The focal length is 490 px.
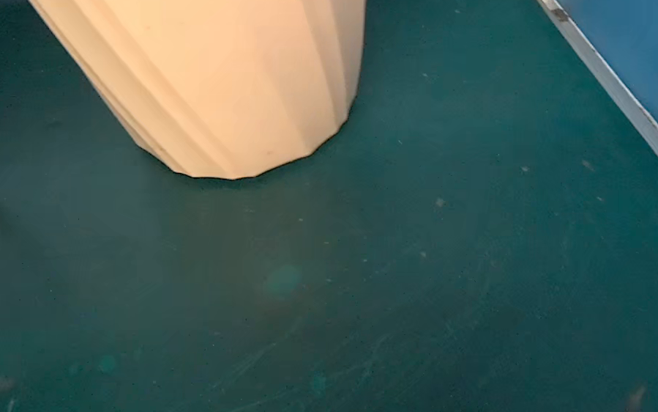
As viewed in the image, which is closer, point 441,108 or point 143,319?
point 143,319

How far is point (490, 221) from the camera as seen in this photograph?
0.280 m

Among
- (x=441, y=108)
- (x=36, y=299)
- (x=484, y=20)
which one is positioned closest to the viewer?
(x=36, y=299)

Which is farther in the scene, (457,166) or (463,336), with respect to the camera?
(457,166)

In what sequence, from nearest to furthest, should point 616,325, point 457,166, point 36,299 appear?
point 616,325
point 36,299
point 457,166

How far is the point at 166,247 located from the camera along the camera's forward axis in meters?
0.281

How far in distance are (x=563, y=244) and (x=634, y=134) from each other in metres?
0.106

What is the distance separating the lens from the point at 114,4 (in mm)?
195

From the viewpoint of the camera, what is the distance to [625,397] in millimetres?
218

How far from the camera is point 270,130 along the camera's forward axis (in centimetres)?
27.9

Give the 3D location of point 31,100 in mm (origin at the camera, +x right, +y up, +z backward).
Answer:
(-206, 70, -361)

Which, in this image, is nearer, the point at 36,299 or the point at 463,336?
the point at 463,336

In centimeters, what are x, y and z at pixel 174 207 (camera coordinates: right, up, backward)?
(-8.8, 0.0, -29.6)

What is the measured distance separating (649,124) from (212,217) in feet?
1.076

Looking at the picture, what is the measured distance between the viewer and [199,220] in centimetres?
29.0

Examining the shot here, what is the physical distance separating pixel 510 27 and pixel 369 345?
28.2 cm

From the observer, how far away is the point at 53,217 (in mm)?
297

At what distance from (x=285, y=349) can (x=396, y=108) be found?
6.83 inches

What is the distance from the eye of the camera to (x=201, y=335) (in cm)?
24.9

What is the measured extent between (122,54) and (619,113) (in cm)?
31.1

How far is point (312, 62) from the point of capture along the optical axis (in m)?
0.257

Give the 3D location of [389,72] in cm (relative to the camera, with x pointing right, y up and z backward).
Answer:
(4.6, 9.4, -36.2)

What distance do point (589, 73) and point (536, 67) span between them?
39 mm
